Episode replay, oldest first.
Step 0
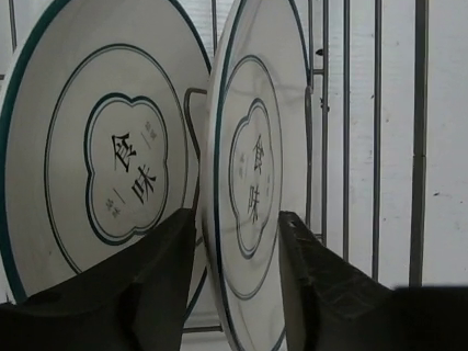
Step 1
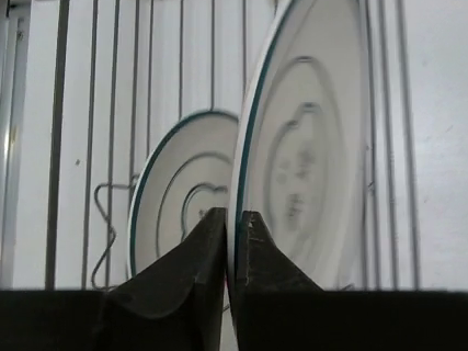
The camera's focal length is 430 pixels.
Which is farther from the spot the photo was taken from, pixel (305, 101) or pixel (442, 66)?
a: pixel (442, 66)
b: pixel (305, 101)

a: pixel (442, 66)

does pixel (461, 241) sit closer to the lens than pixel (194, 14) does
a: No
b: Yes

b: Yes

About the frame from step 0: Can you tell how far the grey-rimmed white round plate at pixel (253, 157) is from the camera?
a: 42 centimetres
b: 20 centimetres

b: 20 centimetres

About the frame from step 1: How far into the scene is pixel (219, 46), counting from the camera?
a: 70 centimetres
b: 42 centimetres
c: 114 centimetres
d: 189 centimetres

b: 42 centimetres

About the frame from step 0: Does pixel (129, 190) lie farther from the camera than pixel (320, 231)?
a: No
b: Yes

a: No

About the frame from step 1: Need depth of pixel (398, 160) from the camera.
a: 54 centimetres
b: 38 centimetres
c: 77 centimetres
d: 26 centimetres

b: 38 centimetres

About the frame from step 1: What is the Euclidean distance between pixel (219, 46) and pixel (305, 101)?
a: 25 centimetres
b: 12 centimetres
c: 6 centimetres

a: 25 centimetres

